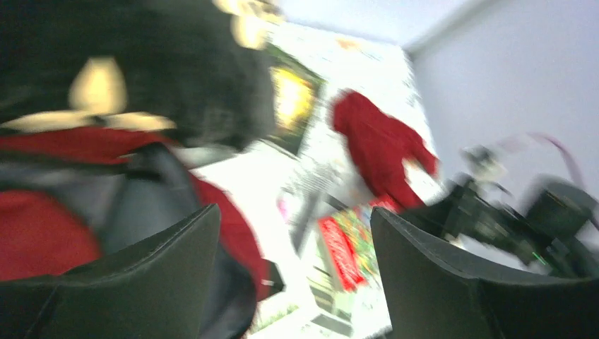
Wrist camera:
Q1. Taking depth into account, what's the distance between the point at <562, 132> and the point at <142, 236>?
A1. around 891 millimetres

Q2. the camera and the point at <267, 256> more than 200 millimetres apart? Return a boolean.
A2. true

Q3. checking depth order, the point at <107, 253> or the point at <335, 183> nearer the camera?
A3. the point at <107, 253>

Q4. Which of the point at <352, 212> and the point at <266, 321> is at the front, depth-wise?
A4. the point at <266, 321>

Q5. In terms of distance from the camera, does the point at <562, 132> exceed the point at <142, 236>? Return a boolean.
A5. true

